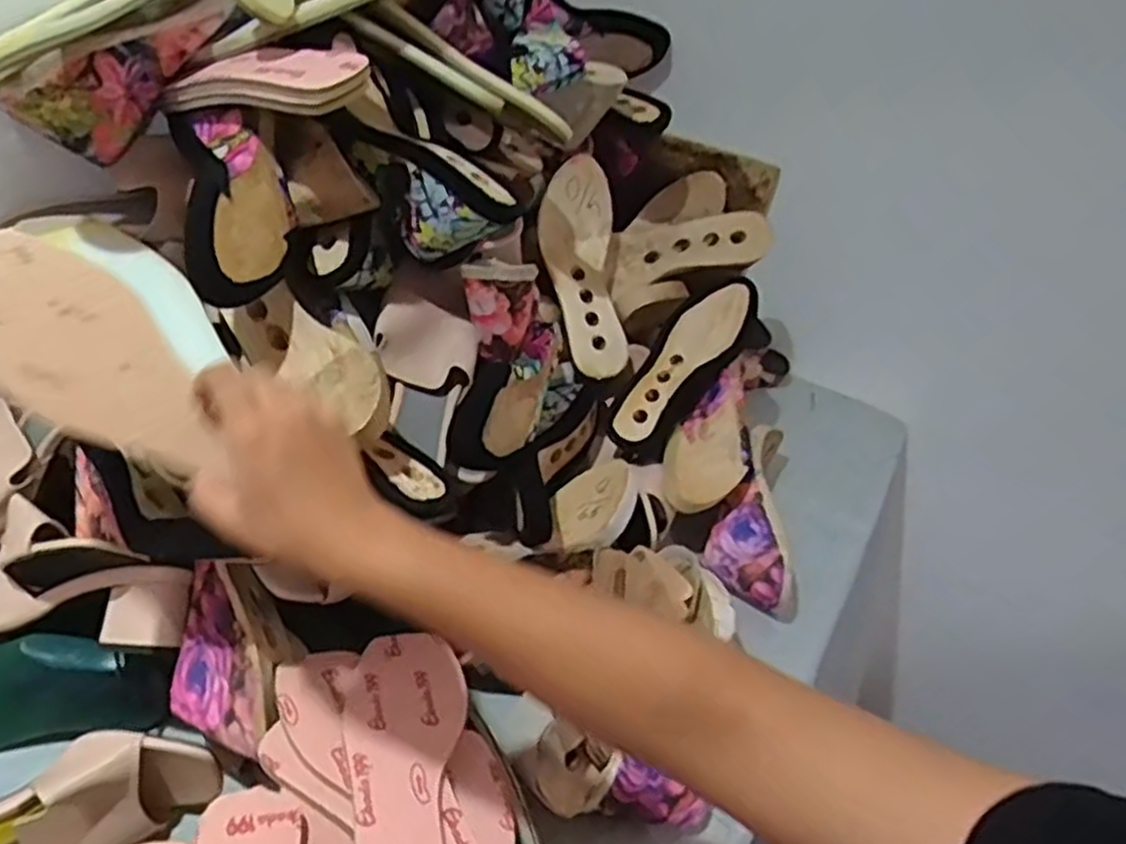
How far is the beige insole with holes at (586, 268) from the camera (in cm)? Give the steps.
Edge pixels: (569, 157), (596, 379)
Physical size ≈ 24.4 cm
Apparent size = √((596 − 569)² + (379 − 157)²) = 224 px
Focal length ≈ 780 px
Depth = focal length × physical size ÷ apparent size = 780 × 24.4 ÷ 224 = 85.0 cm
